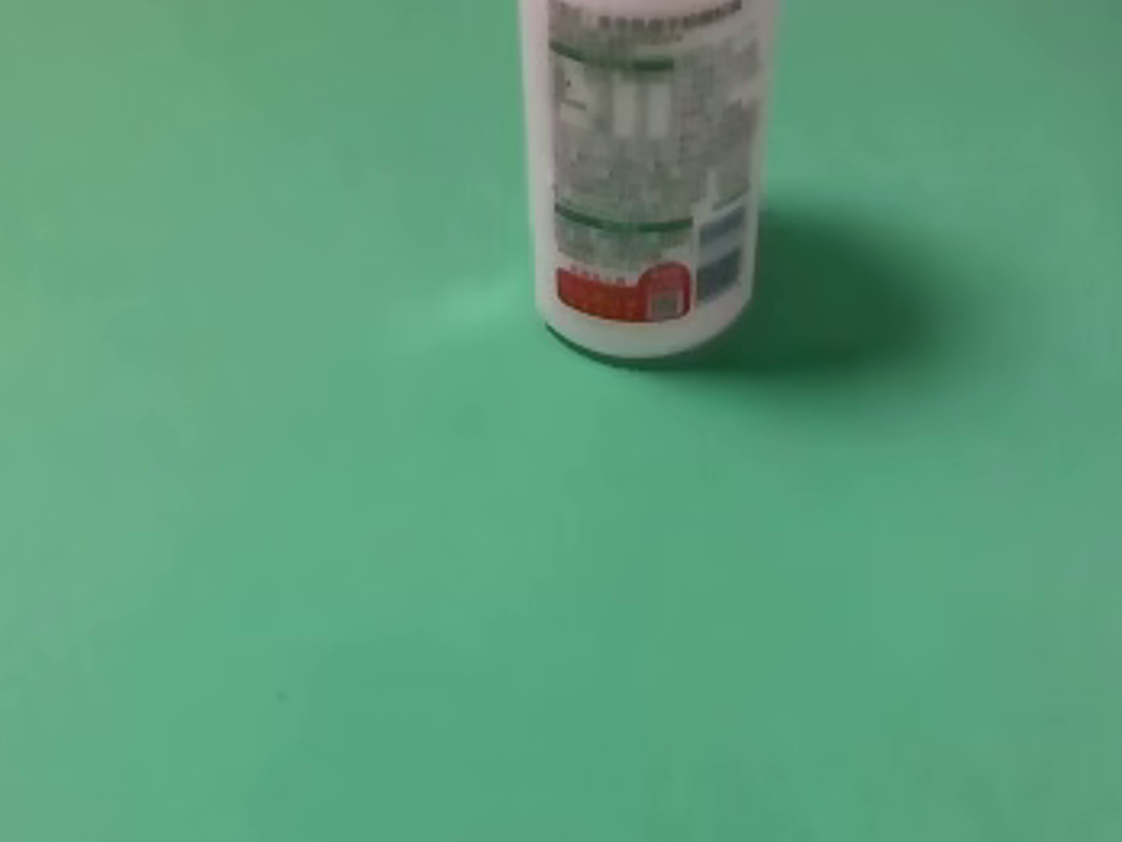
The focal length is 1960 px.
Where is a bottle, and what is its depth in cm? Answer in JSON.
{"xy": [646, 8], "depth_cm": 36.7}
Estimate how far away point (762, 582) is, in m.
0.42
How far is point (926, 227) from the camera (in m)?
0.47
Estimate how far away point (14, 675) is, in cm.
41.3
